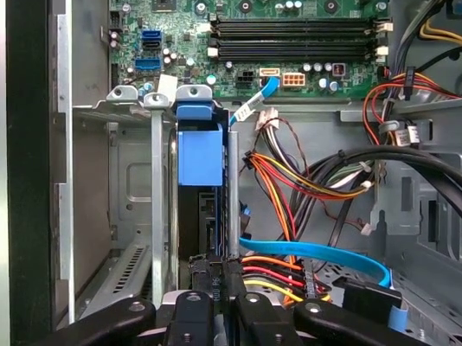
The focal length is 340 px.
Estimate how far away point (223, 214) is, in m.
0.174
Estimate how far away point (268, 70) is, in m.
0.299
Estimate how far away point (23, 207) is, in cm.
15.0
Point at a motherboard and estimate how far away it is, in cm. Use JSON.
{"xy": [225, 10], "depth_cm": 30.4}
